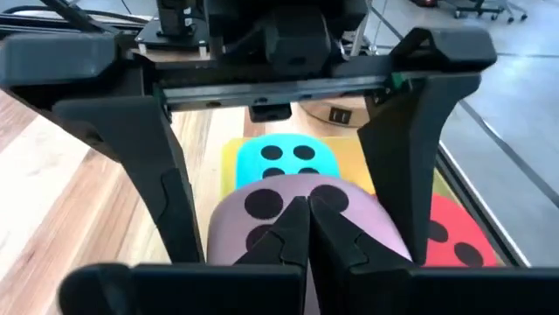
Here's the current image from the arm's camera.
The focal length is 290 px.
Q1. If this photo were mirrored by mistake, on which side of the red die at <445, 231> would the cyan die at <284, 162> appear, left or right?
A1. Right

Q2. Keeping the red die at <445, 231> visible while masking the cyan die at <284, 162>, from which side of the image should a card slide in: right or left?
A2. Left

